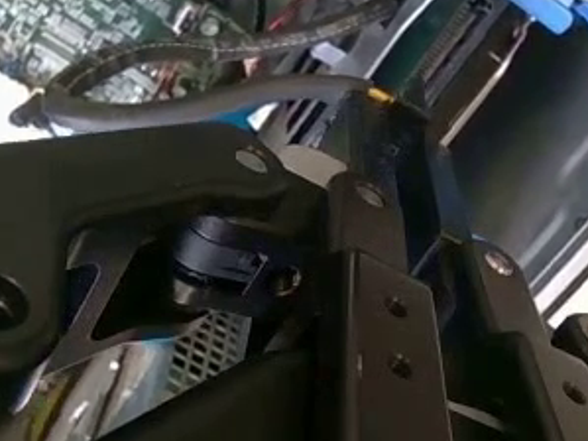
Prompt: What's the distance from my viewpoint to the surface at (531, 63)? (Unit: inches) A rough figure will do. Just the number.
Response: 11

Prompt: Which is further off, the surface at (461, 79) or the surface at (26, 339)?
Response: surface at (461, 79)

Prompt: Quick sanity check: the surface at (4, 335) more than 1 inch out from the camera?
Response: Yes.

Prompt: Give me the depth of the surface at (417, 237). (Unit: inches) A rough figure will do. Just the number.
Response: 5

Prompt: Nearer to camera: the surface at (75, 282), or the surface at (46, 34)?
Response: surface at (75, 282)

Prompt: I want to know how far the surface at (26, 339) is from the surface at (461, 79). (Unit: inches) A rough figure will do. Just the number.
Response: 5

